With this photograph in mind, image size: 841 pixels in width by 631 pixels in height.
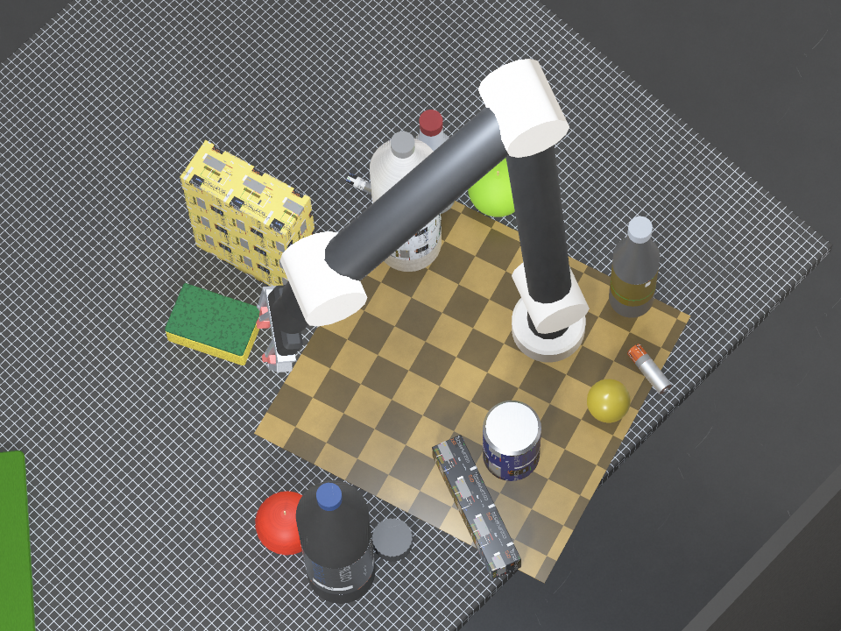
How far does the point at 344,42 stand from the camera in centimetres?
391.1

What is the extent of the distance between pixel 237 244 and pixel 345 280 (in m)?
0.573

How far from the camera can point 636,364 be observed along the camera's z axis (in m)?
3.712

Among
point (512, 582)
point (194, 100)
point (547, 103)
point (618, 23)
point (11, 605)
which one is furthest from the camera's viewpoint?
point (618, 23)

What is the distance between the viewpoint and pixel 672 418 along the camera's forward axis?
4535 millimetres

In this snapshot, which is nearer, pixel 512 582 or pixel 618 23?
pixel 512 582

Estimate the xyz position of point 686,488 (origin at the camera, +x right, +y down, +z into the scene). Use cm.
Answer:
(42.1, 27.4, 449.1)

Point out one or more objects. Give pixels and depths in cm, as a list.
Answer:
- ball (608, 400): 364.9 cm
- cap (392, 540): 362.0 cm

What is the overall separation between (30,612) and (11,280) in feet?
1.521

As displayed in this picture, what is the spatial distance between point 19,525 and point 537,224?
2.681ft

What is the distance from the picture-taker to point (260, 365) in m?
3.737

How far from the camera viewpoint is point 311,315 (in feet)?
10.358

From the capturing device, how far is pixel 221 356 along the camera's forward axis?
3731 millimetres

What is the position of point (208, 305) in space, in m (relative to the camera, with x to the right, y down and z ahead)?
(-0.278, -0.013, 3.727)

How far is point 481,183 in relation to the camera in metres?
3.751

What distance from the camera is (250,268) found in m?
3.755

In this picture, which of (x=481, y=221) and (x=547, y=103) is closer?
(x=547, y=103)

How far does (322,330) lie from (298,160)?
251 mm
